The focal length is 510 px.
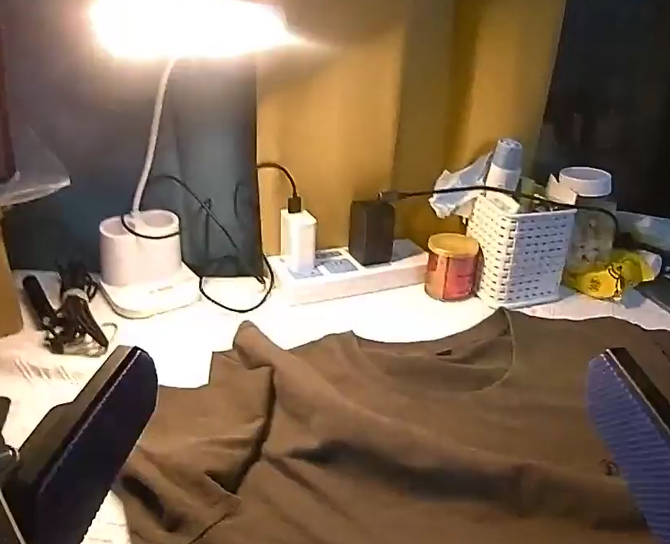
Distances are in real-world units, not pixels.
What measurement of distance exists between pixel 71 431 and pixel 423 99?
1.762 ft

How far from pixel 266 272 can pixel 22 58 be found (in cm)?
35.8

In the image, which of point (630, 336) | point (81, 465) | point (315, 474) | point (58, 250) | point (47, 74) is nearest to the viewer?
point (81, 465)

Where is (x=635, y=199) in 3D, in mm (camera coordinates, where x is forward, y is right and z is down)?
(897, 613, -134)

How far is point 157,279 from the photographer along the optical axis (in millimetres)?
528

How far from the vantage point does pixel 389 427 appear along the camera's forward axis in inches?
13.29

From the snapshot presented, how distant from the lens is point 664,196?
2.996 feet

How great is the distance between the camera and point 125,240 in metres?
0.490

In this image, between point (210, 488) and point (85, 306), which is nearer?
point (210, 488)

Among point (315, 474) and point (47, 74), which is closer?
point (315, 474)

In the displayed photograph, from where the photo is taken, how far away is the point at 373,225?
1.806 feet

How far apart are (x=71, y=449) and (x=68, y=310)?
0.426 m

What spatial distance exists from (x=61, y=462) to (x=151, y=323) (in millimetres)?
431

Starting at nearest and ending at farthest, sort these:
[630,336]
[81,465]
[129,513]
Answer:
[81,465] → [129,513] → [630,336]

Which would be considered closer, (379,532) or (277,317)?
(379,532)

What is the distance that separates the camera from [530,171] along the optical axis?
571mm

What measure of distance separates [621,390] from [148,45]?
35.8 centimetres

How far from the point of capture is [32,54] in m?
0.395

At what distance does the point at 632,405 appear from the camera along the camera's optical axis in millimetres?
80

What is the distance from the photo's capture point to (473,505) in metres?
0.307

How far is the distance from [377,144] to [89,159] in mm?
310

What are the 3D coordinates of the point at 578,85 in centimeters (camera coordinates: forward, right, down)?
(86.7, 48.0, -36.0)

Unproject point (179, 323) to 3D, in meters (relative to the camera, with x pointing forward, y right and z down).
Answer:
(0.489, -0.155, 0.053)
